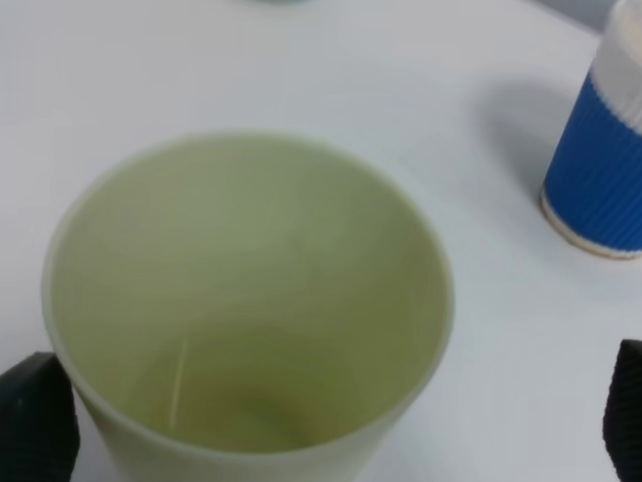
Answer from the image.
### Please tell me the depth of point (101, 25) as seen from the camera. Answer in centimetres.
33.1 cm

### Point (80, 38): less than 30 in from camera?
yes

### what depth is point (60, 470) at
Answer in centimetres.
11.1 cm

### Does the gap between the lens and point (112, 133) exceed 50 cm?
no

